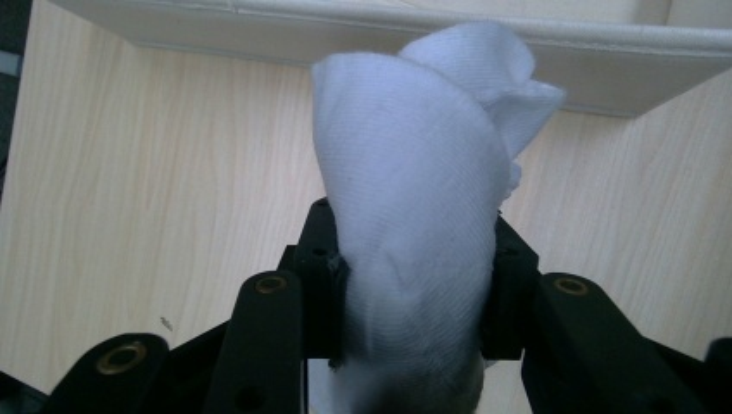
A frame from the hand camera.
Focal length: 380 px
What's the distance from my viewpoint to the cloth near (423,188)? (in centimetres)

~7.8 cm

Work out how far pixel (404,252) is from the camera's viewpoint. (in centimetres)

~7.6 cm

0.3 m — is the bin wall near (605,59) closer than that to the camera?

yep

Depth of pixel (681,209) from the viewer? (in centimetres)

~22.0 cm

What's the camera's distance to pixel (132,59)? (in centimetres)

~32.8 cm

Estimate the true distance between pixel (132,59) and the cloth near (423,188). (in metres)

~0.356 m

